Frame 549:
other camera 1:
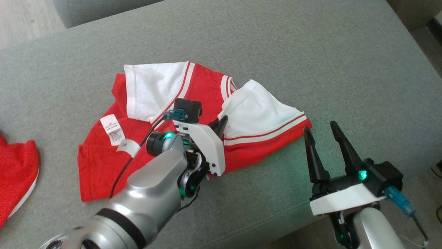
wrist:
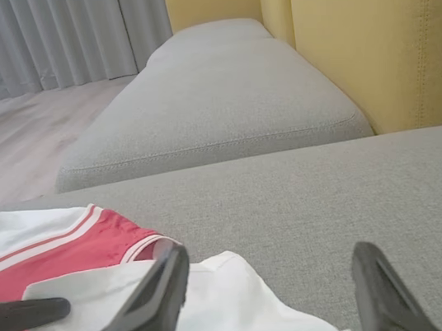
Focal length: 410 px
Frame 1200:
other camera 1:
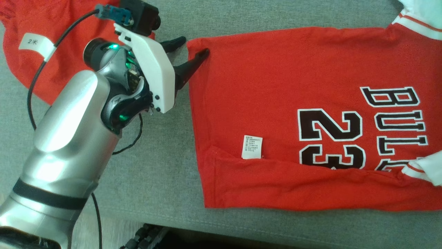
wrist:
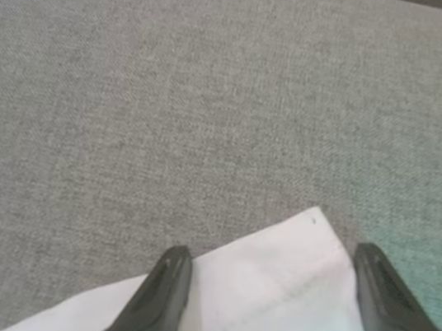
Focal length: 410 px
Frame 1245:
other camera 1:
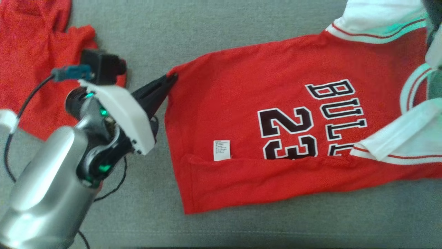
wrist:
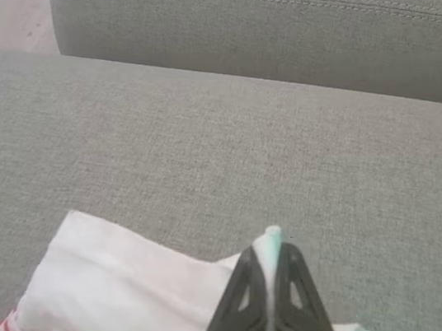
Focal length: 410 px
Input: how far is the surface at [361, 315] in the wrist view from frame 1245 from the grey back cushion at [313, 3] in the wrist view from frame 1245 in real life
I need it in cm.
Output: 31.7 cm.
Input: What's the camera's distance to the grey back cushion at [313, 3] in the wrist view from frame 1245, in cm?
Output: 39.9 cm.
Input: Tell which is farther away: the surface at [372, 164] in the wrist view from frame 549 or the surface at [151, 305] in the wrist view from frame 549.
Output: The surface at [372, 164] in the wrist view from frame 549.
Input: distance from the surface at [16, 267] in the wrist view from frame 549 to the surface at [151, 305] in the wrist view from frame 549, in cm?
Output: 23.1 cm.
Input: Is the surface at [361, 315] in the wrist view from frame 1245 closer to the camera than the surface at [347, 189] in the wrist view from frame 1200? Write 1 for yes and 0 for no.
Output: 0
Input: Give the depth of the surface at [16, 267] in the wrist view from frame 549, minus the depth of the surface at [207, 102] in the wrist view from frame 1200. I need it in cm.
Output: 15.4 cm.
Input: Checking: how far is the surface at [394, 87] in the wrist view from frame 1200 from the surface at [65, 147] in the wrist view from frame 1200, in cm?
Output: 9.8 cm.
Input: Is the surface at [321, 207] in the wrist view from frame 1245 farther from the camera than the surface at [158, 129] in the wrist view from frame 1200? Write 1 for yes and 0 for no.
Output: 1
